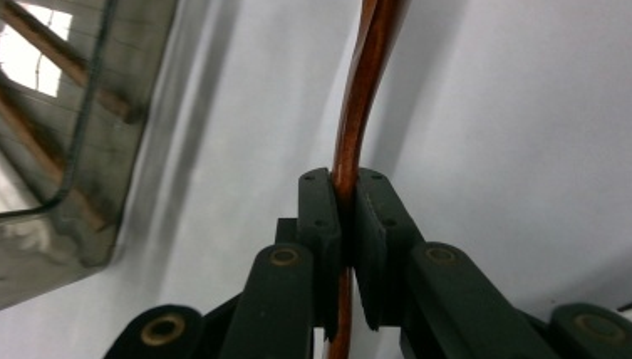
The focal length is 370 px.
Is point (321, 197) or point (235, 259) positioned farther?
point (235, 259)

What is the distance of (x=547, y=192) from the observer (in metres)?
0.11

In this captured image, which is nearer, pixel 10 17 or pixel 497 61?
pixel 497 61

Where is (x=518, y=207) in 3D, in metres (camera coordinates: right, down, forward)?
(0.062, 0.009, 0.113)

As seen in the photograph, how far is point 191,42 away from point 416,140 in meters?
0.09

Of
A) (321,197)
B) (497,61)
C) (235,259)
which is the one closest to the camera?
(321,197)

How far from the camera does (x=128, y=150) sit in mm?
129

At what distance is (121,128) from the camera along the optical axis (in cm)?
12.3

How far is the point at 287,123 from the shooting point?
4.99 inches

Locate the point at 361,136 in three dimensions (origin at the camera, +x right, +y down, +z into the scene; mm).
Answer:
(11, -10, 89)

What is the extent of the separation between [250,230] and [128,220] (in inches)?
2.02

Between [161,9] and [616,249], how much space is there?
0.16m

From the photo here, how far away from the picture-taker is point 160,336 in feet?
0.18

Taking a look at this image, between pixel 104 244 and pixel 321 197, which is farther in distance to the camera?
pixel 104 244

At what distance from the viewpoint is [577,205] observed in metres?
0.11

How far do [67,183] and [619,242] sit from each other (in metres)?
0.17

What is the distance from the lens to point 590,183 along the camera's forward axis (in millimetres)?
109

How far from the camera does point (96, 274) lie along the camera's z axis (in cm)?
14.6

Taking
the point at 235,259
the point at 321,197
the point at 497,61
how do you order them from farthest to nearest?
the point at 235,259
the point at 497,61
the point at 321,197

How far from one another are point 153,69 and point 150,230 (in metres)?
0.06

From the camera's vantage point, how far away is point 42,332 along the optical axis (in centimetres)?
15.2

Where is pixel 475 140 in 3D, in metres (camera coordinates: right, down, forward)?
(0.050, -0.012, 0.115)

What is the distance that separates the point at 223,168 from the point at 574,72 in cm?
11.6
